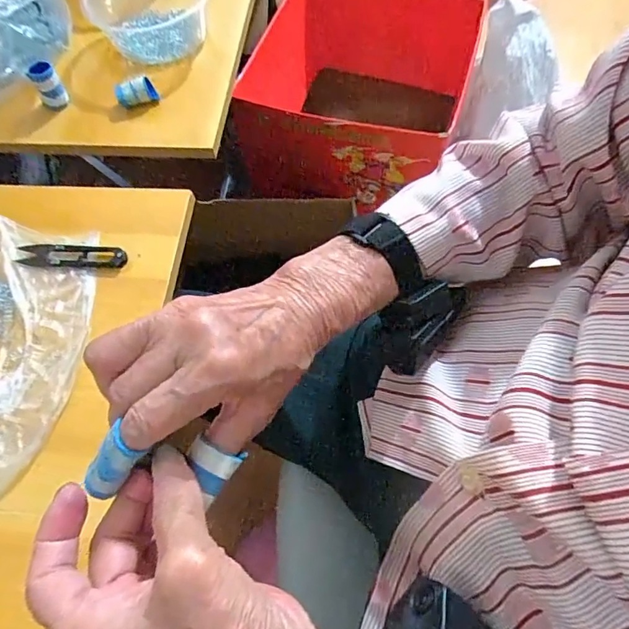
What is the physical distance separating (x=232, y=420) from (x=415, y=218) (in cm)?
16.1

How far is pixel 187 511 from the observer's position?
0.621ft

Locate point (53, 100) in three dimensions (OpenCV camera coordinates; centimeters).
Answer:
(-28.2, -23.2, 49.7)

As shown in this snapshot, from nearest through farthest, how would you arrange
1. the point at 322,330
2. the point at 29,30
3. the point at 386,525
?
1. the point at 322,330
2. the point at 386,525
3. the point at 29,30

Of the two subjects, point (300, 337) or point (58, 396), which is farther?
point (58, 396)

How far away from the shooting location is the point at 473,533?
23.2 cm

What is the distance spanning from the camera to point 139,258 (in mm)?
420

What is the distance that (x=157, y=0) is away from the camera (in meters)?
0.610

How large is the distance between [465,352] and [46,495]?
0.307 metres

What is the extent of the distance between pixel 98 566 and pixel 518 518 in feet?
0.616

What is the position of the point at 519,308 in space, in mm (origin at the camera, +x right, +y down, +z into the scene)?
(129, -4, 290)

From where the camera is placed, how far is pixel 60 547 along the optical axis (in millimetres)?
201

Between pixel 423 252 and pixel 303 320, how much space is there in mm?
90

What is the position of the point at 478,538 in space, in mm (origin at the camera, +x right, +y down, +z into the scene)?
(82, 112, 230)

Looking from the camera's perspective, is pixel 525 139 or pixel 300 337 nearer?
pixel 300 337

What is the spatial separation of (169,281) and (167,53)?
0.970ft

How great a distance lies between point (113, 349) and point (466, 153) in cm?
24.5

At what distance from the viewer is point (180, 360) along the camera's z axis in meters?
0.205

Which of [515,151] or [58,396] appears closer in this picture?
[515,151]

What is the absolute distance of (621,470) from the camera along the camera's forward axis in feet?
0.574

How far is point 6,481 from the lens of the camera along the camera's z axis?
0.331 m

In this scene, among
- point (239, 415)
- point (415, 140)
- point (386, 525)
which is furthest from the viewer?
point (415, 140)

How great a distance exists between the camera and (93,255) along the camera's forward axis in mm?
416
